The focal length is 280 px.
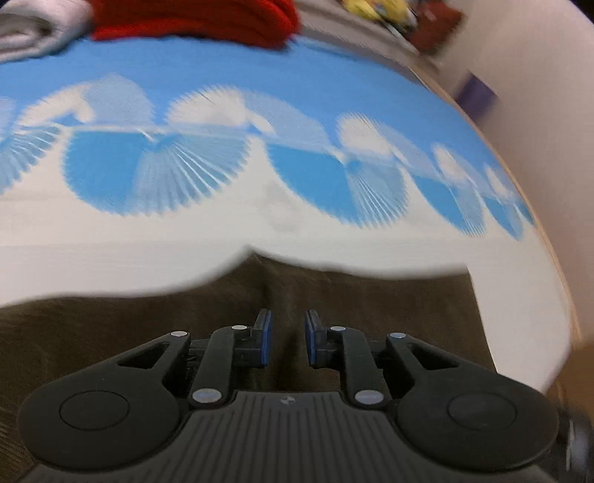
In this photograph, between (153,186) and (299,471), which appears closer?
(299,471)

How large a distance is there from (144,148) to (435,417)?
0.383m

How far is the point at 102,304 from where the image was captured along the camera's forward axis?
0.192 meters

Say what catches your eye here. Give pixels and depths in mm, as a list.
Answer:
- blue-and-white patterned sheet (260, 223): 310 mm
- brown corduroy pants (371, 316): 246 mm

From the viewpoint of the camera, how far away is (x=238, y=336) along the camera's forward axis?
0.103 m

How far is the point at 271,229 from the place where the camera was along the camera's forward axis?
1.020ft

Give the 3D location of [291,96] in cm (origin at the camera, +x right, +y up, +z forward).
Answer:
(0.4, 31.0, 50.2)

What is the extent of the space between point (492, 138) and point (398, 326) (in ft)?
4.958

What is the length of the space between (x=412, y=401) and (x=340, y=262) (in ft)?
0.870

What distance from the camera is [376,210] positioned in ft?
1.289

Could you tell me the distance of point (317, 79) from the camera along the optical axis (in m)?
0.601

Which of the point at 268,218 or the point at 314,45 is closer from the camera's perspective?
the point at 268,218

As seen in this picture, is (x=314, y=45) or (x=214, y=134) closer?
(x=214, y=134)

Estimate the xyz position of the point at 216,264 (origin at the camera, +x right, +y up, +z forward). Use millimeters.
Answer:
(-71, -15, 264)

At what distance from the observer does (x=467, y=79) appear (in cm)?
102.5

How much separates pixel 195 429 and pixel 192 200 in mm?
279

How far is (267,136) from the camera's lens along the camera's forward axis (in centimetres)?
40.1

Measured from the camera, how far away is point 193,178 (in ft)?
1.022
